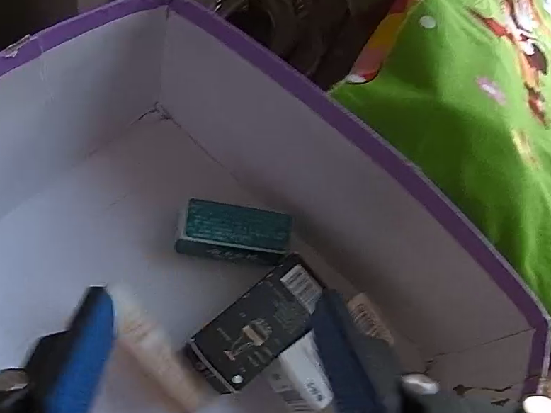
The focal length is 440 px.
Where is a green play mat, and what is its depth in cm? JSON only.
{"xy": [538, 118], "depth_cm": 26.9}
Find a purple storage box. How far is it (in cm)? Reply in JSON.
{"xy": [333, 139], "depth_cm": 22.5}
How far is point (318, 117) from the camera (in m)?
0.223
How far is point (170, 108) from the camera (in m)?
0.321
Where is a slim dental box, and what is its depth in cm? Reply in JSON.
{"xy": [156, 366], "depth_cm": 22.0}
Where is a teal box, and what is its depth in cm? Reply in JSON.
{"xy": [234, 232], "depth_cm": 26.4}
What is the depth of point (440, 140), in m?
0.206
